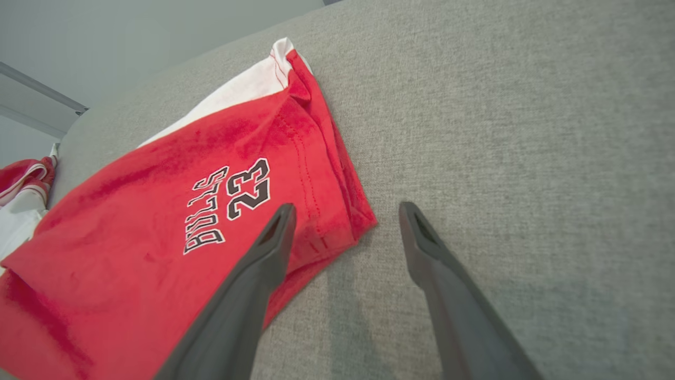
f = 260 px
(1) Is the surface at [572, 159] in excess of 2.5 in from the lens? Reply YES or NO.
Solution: YES.
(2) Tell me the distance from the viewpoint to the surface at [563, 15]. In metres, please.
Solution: 0.117 m.
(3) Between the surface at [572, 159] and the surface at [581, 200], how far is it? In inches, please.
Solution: 0.6 in.
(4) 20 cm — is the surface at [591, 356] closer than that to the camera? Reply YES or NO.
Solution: YES.
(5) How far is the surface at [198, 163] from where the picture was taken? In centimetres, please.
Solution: 17.3 cm.
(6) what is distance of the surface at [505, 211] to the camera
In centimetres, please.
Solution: 9.8 cm.
